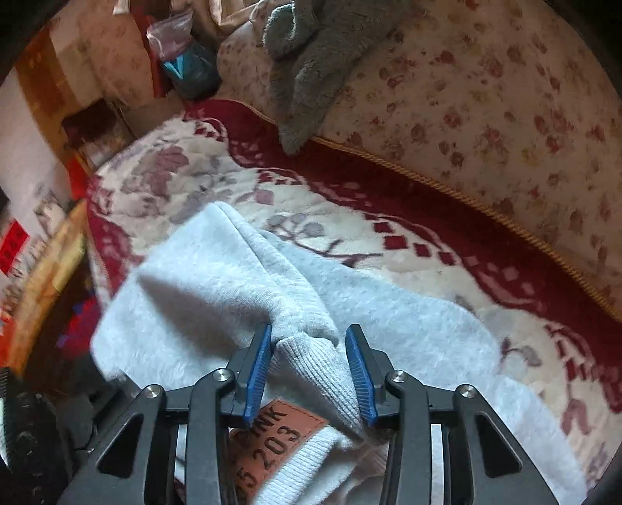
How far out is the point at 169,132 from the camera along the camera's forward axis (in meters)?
0.491

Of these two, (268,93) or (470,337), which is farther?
(268,93)

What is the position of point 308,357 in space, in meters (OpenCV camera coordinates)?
(0.000, 0.042, 0.107)

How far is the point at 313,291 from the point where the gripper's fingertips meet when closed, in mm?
28

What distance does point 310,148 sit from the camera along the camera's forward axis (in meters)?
0.410

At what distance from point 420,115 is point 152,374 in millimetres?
427

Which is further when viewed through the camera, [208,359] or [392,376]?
[208,359]

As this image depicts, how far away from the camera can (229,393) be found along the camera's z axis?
70 mm

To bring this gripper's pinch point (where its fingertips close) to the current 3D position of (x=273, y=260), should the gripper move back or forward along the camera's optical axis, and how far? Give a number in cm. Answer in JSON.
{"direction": "forward", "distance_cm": 2.8}

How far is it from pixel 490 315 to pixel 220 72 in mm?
964

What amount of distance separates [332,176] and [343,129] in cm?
8.9

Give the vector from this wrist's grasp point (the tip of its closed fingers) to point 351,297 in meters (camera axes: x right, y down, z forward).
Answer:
(0.031, -0.015, 0.041)

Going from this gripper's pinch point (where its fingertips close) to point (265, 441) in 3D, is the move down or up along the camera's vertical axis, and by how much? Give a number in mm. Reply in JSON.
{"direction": "down", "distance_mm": 29}

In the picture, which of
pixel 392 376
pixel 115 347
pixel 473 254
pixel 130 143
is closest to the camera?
pixel 392 376

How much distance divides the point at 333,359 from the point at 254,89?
2.101ft

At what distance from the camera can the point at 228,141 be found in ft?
1.566

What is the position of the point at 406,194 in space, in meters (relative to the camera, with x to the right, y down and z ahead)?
(0.142, -0.106, 0.313)

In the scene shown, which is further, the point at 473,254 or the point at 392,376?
the point at 473,254

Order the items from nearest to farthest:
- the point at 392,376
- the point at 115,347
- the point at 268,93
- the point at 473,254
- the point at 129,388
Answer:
the point at 392,376 → the point at 129,388 → the point at 115,347 → the point at 473,254 → the point at 268,93

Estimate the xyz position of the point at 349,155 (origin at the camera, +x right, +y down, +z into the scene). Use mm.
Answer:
(70, -189, 366)

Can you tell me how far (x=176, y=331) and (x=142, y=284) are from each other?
0.056 metres

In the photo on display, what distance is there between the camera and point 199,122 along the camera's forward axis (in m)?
0.484

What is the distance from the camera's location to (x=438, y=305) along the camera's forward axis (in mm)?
147

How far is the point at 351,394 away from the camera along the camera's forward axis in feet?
0.295

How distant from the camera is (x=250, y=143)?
1.588 ft

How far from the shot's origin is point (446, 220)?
0.274 metres

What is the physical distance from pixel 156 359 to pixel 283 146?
1.404 feet
